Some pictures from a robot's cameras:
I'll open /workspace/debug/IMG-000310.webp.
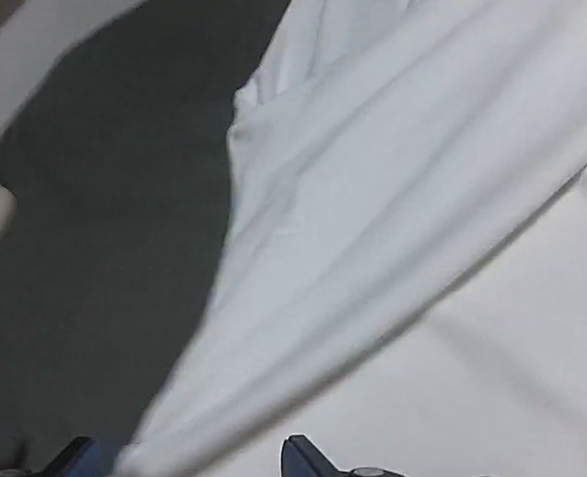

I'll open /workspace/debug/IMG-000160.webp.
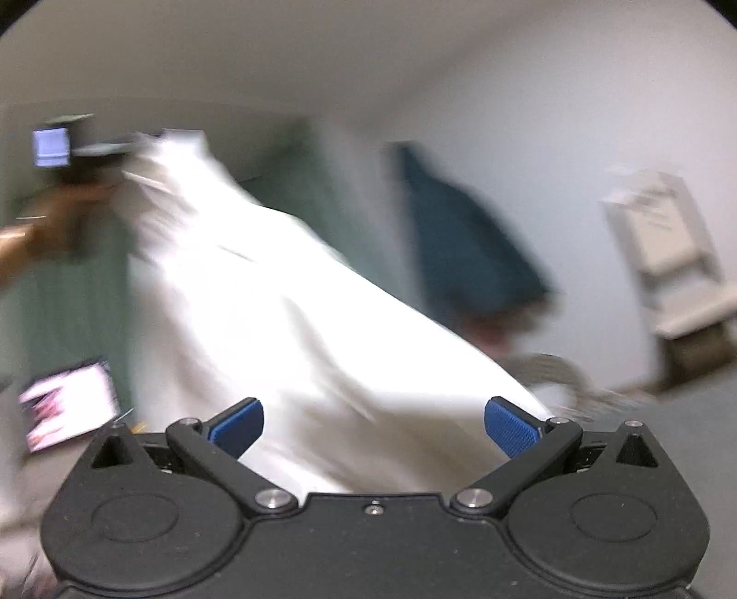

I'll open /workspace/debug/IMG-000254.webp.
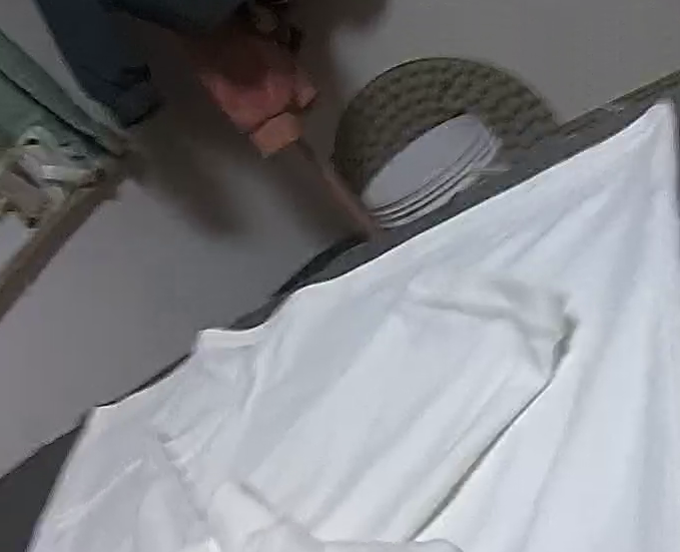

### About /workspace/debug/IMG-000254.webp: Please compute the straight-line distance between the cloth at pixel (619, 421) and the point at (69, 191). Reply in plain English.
Looks like 120.3 cm.

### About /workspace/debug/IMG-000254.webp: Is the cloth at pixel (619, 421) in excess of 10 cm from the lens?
Yes.

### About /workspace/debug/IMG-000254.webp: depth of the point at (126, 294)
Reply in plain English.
126.9 cm, roughly.

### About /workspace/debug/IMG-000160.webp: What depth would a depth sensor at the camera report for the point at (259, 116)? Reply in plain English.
Somewhere near 150.5 cm.

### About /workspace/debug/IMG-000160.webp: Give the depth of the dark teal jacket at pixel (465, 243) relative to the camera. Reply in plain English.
Around 138.0 cm.

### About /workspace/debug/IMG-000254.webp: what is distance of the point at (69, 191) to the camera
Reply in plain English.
Somewhere near 123.7 cm.

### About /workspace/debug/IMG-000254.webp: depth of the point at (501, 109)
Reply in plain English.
Roughly 148.7 cm.

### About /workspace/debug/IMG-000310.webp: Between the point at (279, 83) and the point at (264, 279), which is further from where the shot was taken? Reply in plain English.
The more distant is the point at (279, 83).

